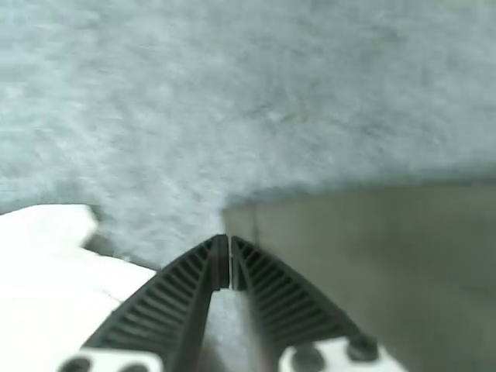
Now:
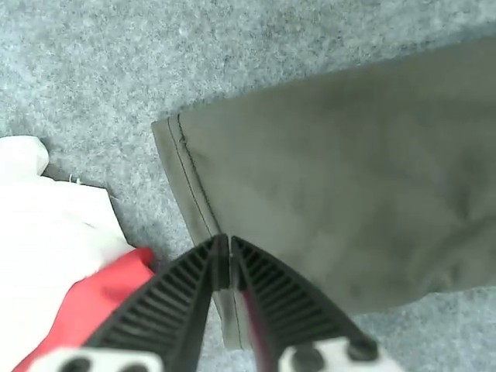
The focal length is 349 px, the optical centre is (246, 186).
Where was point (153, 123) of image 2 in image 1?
[220, 205]
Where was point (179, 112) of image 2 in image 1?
[248, 197]
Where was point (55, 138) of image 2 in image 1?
[108, 207]
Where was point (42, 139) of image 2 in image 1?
[93, 206]
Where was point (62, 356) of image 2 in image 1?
on the gripper
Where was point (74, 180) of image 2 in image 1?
[121, 256]
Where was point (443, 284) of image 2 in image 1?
out of view
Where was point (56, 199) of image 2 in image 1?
[100, 276]
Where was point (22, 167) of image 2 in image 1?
[71, 242]
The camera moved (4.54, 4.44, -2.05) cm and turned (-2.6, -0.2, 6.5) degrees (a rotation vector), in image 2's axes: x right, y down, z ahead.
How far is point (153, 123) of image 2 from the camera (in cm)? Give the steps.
Match in image 1: (220, 205)
Lens distortion: small
Without the rotation = (220, 205) rotated by (2.6, 0.2, -6.5) degrees = (223, 192)
Disparity in x = 223 - 153 = 70 px
Pixels from centre = 223 - 246 = -23 px
Depth = (focal length · move right - pixels from centre · move ahead) / disparity = (349 · 4.54 - (-23) · (-2.05)) / 70 = (1584.46 - 47.15) / 70 = 1537.31 / 70 = 22.0 cm
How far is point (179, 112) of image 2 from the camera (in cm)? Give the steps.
Match in image 1: (248, 197)
Lens distortion: small
Without the rotation = (248, 197) rotated by (2.6, 0.2, -6.5) degrees = (250, 181)
Disparity in x = 250 - 179 = 71 px
Pixels from centre = 250 - 246 = 4 px
Depth = (focal length · move right - pixels from centre · move ahead) / disparity = (349 · 4.54 - 4 · (-2.05)) / 71 = (1584.46 - (-8.2)) / 71 = 1592.66 / 71 = 22.4 cm
